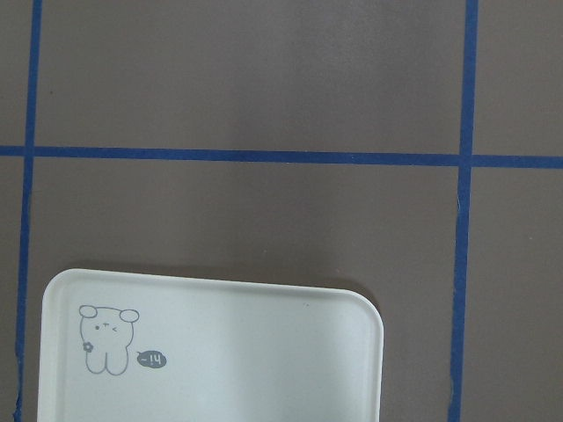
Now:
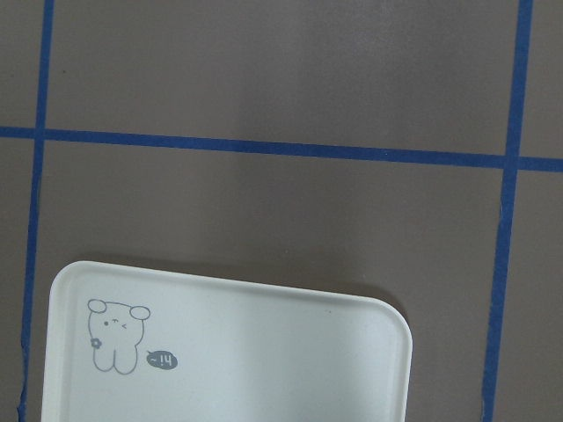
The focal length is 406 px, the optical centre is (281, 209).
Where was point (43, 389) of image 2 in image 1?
[38, 394]
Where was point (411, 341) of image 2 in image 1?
[382, 328]
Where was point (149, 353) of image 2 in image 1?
[139, 354]
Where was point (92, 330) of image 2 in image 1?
[84, 334]
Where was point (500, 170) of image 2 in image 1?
[456, 168]
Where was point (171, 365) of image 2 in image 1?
[160, 364]
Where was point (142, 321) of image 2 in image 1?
[132, 323]
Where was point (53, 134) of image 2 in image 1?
[42, 150]
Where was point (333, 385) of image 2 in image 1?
[314, 374]
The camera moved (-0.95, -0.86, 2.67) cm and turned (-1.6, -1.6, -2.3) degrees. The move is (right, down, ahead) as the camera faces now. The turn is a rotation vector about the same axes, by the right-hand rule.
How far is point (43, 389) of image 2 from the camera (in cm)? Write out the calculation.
In image 1: (38, 394)
Lens distortion: small
Without the rotation = (38, 394) rotated by (1.6, 1.6, 2.3) degrees = (49, 368)
Disparity in y = 368 - 389 = -21 px
Pixels from centre = 368 - 209 = 159 px
Depth = (focal length * move down - pixels from centre * move ahead) / disparity = (406 * (-0.86) - 159 * 2.67) / (-21) = (-349.16 - 424.53) / (-21) = -773.69 / (-21) = 36.8 cm
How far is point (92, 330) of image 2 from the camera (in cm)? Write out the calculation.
In image 1: (84, 334)
Lens distortion: small
Without the rotation = (84, 334) rotated by (1.6, 1.6, 2.3) degrees = (95, 313)
Disparity in y = 313 - 330 = -17 px
Pixels from centre = 313 - 209 = 104 px
Depth = (focal length * move down - pixels from centre * move ahead) / disparity = (406 * (-0.86) - 104 * 2.67) / (-17) = (-349.16 - 277.68) / (-17) = -626.84 / (-17) = 36.9 cm
